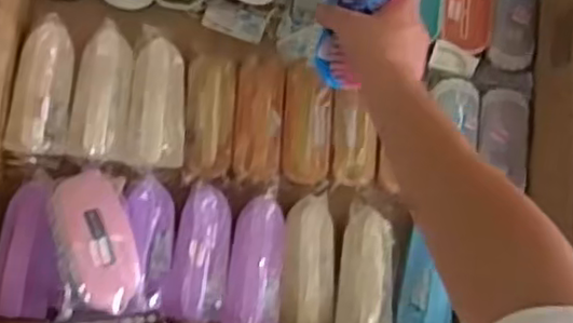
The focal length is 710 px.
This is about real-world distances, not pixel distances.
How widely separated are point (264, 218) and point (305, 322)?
0.384ft

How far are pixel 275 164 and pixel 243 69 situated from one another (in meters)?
0.108

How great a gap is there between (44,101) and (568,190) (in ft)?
1.713

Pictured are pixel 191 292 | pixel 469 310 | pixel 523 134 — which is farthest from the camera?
pixel 523 134

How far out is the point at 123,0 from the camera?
0.754 meters

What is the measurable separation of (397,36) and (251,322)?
1.035ft

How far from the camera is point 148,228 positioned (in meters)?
0.706

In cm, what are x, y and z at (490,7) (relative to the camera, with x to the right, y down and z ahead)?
(23.0, -17.4, 79.9)

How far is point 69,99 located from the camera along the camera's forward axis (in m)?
0.739

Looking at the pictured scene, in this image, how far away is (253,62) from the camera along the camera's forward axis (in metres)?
0.771

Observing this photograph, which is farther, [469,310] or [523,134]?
[523,134]

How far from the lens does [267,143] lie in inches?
29.36

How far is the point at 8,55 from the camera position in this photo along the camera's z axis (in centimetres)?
69.4

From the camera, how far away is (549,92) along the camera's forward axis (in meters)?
0.750

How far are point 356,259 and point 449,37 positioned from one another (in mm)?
274

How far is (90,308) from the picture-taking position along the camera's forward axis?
2.122 ft

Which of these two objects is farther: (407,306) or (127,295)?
(407,306)

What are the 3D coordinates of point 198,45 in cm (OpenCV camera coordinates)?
(-9.7, -12.6, 77.7)

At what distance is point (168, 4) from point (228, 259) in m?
0.280

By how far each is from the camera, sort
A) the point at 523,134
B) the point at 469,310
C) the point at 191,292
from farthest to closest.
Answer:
the point at 523,134
the point at 191,292
the point at 469,310

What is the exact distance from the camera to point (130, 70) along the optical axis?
74.5 centimetres

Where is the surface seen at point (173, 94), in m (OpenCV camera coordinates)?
(-0.119, -0.070, 0.746)

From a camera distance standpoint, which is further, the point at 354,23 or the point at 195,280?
the point at 195,280
